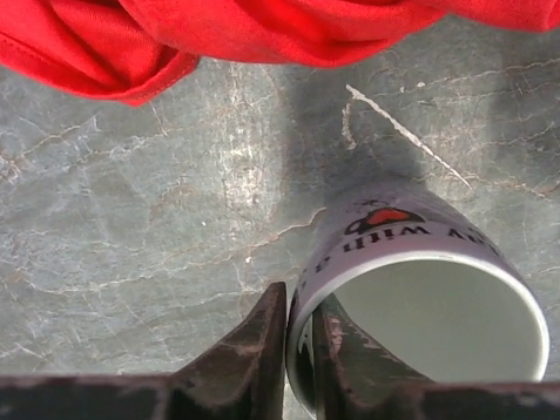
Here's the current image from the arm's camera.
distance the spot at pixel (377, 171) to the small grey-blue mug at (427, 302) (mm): 57
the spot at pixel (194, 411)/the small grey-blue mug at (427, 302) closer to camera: spot at pixel (194, 411)
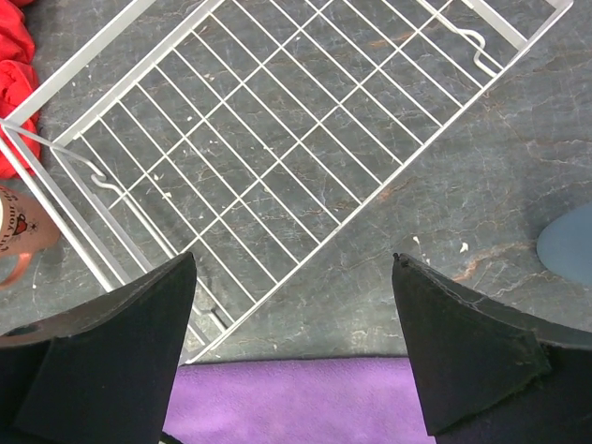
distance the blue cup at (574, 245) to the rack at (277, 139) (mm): 287
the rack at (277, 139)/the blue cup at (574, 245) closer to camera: blue cup
